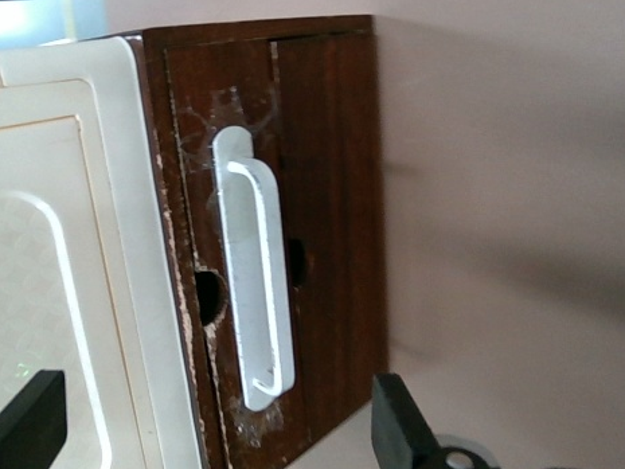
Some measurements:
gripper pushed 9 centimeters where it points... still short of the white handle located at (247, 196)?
yep
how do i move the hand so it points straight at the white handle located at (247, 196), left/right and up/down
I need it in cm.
right by 0.9, then up by 1.7
